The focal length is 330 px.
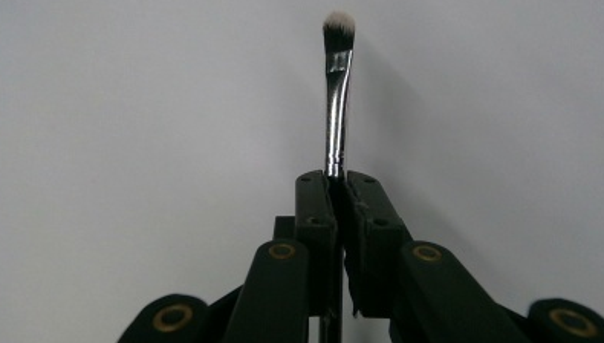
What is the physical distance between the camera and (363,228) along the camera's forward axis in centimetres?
7.4

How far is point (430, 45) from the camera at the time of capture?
0.142 metres

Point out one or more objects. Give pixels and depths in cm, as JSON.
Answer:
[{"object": "small brush", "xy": [337, 89], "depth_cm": 8.9}]

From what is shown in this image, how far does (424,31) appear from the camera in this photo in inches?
5.66

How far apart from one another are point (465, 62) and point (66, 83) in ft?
0.603

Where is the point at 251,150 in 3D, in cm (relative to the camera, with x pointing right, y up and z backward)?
(-2.2, 0.9, -14.3)

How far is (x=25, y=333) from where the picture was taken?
0.457 ft

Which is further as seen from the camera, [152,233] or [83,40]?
[83,40]

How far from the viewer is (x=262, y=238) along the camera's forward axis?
0.136 m

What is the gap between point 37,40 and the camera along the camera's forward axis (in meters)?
0.166

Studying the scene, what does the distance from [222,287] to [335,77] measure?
9.4 centimetres

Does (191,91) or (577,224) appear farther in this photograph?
(191,91)

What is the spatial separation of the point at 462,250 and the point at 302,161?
0.071 meters

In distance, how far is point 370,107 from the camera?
5.52 inches

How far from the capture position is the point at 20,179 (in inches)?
6.02

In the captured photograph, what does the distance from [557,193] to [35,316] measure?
0.218 m

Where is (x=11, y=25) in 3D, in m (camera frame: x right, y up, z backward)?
(-0.149, 0.075, -0.169)
